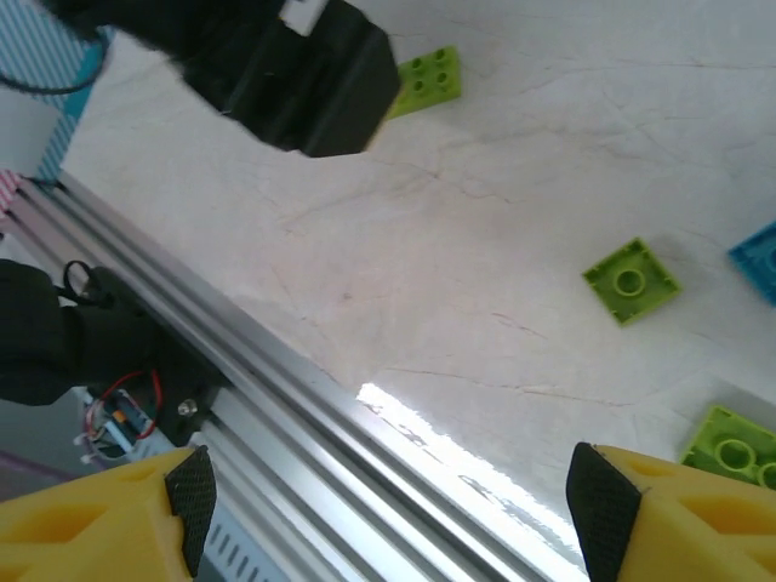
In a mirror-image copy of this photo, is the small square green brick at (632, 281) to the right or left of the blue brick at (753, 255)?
Right.
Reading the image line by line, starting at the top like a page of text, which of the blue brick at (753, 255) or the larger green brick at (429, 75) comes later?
The blue brick.
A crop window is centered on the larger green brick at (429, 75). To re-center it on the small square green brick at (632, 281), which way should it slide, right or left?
Right.
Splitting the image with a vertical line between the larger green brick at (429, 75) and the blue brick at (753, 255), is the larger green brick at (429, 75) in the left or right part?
Left.
